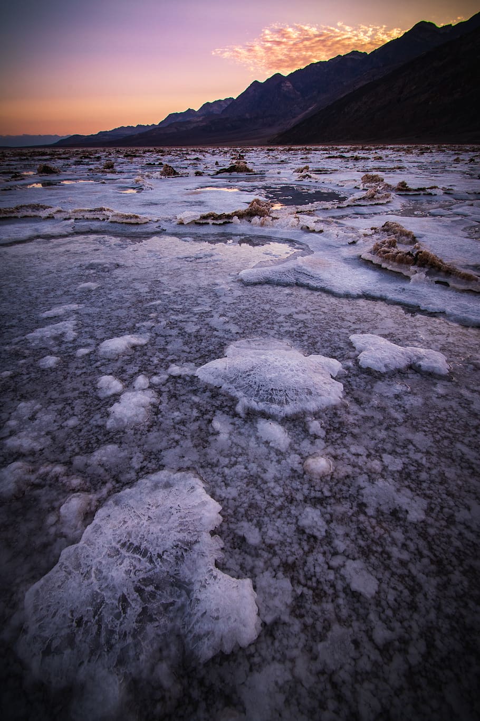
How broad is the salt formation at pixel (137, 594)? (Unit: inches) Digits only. 13
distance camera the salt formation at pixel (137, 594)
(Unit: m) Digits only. 0.53
